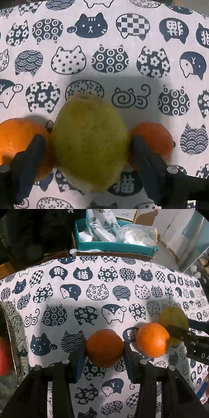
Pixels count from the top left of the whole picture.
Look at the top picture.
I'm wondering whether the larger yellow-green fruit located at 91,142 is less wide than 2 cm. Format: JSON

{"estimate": false}

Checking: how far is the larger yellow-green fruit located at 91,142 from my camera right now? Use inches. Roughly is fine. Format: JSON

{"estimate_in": 4}

